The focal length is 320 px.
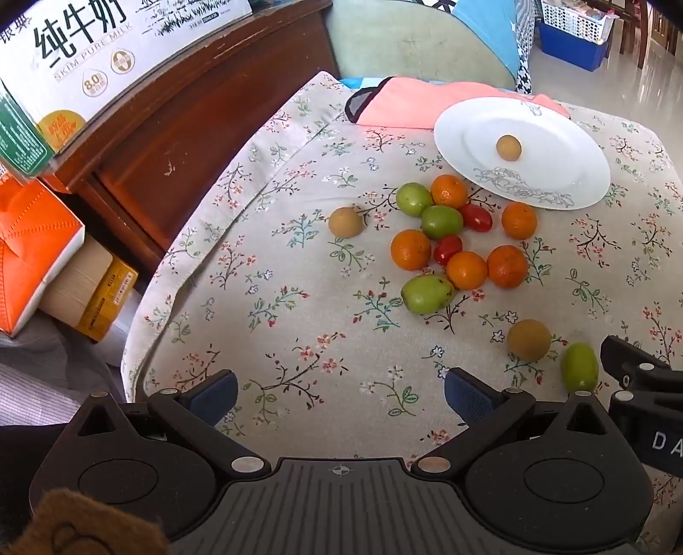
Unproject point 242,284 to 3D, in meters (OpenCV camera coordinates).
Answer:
(-0.093, -0.010, 0.285)

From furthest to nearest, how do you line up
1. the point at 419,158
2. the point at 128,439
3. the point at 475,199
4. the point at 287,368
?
the point at 419,158, the point at 475,199, the point at 287,368, the point at 128,439

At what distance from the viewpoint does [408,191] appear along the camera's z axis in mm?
259

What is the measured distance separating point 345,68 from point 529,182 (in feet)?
1.41

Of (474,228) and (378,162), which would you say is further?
(378,162)

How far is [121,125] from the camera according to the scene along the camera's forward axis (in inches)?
8.25

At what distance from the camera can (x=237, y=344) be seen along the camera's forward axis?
0.825 feet

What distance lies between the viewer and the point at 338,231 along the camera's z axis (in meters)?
0.27

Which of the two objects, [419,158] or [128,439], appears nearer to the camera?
[128,439]

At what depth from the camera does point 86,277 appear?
334 millimetres

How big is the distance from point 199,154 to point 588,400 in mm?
395

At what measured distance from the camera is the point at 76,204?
0.27 metres

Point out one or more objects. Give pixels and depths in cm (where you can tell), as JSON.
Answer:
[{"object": "green fruit", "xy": [579, 366], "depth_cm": 16.0}, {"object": "dark wooden cabinet", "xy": [192, 127], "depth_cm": 29.5}, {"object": "pink cloth", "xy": [409, 104], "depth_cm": 34.2}, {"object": "white plate", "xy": [555, 170], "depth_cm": 26.1}, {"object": "brown fruit", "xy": [528, 339], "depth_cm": 18.0}, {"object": "milk carton box", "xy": [86, 56]}]

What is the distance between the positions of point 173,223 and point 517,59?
554mm

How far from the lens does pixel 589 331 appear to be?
0.612ft

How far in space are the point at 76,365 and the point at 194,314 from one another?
0.27 m

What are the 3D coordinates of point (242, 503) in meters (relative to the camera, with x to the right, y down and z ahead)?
(-0.018, 0.038, 0.047)

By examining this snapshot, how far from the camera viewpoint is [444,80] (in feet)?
1.42
